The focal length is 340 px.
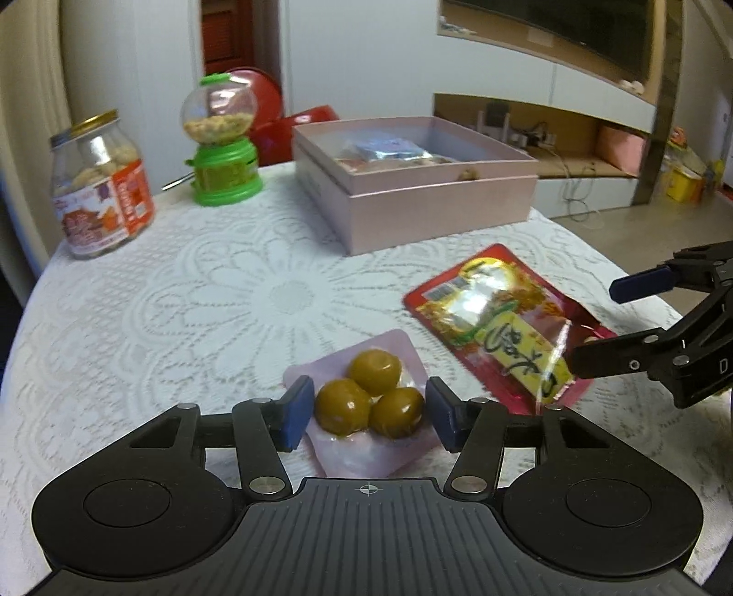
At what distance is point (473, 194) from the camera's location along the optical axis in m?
0.280

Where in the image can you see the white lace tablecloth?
(206,298)

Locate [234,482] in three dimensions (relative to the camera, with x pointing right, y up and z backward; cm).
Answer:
(-6.1, -8.2, -13.5)

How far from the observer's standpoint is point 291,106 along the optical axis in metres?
0.787

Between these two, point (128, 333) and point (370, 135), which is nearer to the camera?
point (128, 333)

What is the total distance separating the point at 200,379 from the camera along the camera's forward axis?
17.9 centimetres

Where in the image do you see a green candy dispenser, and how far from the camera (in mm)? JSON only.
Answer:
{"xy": [225, 138], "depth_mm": 321}

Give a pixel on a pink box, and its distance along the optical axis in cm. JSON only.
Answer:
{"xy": [412, 202], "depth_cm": 26.2}

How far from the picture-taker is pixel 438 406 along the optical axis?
0.118 meters

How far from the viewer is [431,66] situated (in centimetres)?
83.4

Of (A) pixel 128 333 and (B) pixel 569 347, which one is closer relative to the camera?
(B) pixel 569 347

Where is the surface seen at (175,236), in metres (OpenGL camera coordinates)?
(-0.194, 0.068, -0.304)

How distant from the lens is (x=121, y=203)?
277 millimetres

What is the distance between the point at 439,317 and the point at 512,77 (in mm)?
1190

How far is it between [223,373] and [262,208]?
21.4 centimetres

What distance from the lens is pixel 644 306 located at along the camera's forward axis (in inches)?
9.13

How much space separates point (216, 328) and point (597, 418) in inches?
9.43

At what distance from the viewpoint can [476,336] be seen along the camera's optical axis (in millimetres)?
199

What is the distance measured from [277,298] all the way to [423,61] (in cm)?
94.5

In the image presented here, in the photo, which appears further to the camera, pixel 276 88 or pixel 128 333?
pixel 276 88
